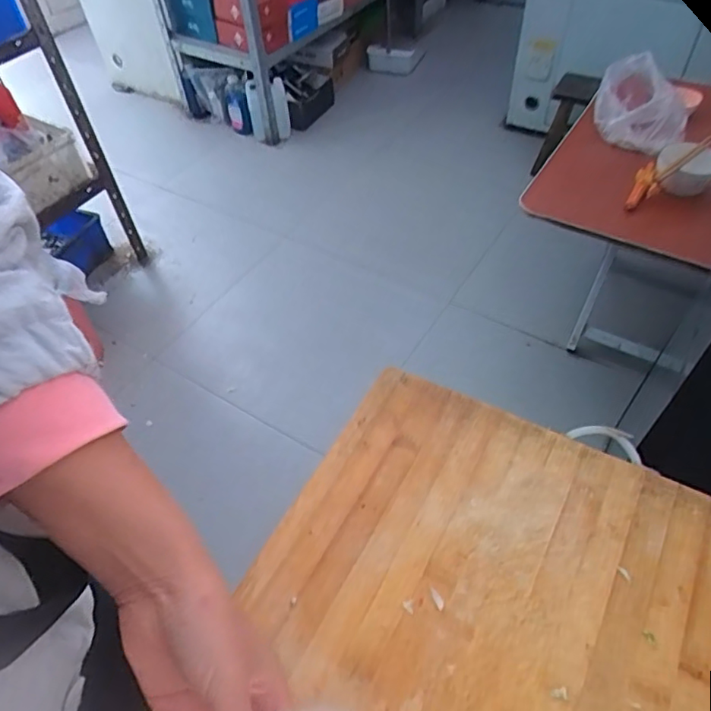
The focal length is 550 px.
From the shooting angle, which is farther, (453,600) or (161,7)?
(161,7)

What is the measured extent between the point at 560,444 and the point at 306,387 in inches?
40.02

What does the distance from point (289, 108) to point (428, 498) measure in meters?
2.008

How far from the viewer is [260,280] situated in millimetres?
1644

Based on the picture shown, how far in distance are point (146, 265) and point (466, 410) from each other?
4.868 feet

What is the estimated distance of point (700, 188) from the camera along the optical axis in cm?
111.4

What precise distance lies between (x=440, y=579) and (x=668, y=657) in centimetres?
13.9

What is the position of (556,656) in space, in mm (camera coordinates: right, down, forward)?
(121, 182, 332)

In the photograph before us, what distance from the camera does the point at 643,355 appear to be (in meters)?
1.377

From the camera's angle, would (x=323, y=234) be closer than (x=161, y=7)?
Yes

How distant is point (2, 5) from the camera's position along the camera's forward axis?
45.42 inches

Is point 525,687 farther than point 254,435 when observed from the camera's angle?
No

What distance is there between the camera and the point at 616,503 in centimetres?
38.8

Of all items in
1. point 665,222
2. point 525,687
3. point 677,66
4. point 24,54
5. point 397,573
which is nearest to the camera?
point 525,687

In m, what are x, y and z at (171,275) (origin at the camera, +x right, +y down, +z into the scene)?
(-0.565, -0.246, 1.683)

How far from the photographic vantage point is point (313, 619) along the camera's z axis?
1.166 ft

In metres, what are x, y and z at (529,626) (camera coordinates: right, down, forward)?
(0.108, 0.169, 0.343)

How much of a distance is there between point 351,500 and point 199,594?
14.9 centimetres

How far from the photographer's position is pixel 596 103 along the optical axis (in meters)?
1.329

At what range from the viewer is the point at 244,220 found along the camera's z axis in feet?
5.787

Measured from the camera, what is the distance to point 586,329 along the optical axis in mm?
1427

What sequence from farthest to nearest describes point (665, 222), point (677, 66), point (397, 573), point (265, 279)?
point (677, 66)
point (265, 279)
point (665, 222)
point (397, 573)

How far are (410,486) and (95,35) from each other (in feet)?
8.551
